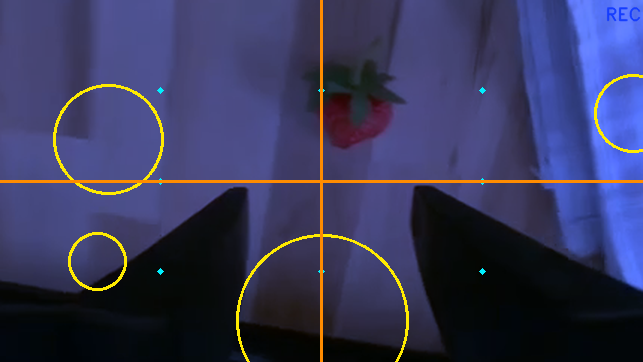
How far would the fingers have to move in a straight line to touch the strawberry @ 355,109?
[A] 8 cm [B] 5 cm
A
